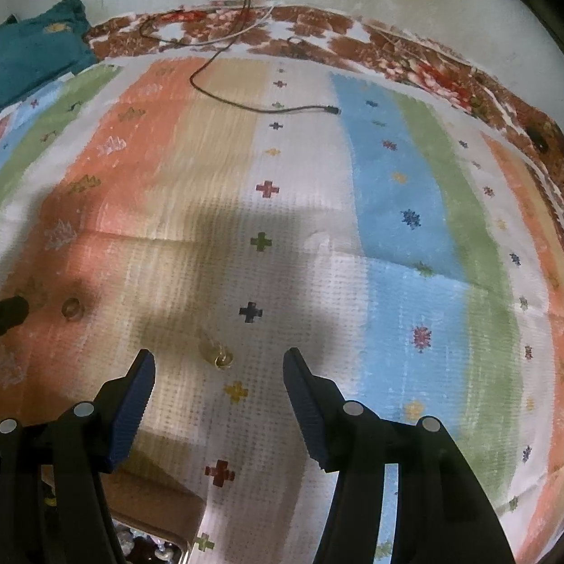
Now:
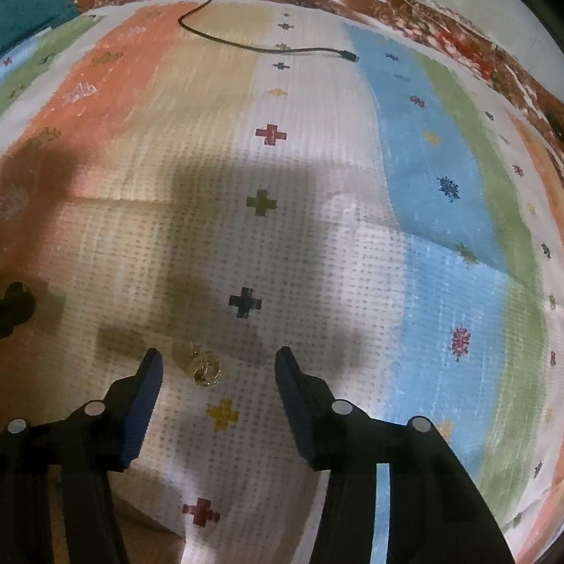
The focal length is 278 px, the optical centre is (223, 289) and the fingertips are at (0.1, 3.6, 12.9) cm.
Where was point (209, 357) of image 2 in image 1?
[225, 350]
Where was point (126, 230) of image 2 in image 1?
[163, 261]
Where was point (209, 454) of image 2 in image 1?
[226, 422]
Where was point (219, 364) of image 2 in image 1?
[232, 355]
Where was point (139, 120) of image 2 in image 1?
[166, 175]
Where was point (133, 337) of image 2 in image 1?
[170, 338]
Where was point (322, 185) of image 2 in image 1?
[305, 227]
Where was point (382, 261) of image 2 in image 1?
[349, 279]
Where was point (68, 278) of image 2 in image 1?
[117, 297]
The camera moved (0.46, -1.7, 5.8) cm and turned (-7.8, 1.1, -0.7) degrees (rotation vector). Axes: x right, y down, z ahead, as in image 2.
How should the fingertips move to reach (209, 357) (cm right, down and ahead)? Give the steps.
Match in image 1: (225, 350)
Lens distortion: small
With the camera's turn undone = (225, 350) rotated by (7.8, -1.1, 0.7) degrees = (219, 311)
Disparity in y = 311 − 357 = -46 px
Pixels from centre = 311 − 289 = 22 px
Depth = (focal length × move down − pixels from centre × move ahead) / disparity = (278 × (-1.7) − 22 × 5.8) / (-46) = (-472.6 − 127.6) / (-46) = -600.2 / (-46) = 13.0 cm
Right of the camera = (x − centre x) × depth / focal length = (209 − 223) × 13.0 / 278 = -0.7 cm
Down from the camera = (y − centre y) × depth / focal length = (357 − 289) × 13.0 / 278 = 3.2 cm
From the fingertips = (right, down, depth) − fingertips = (-0.7, 3.2, 13.0) − (0.1, 3.6, 12.9) = (-0.8, -0.4, 0.1) cm
Between the fingers? yes
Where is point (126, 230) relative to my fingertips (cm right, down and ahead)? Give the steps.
Match in image 1: (163, 261)
Lens distortion: too large to triangulate
Depth ≈ 14.9 cm
Right of the camera ≈ -5.5 cm
Down from the camera ≈ -3.3 cm
From the fingertips = (right, down, depth) − fingertips = (-5.5, -3.3, 14.9) − (0.1, 3.6, 12.9) = (-5.6, -6.9, 2.0) cm
Between the fingers? no
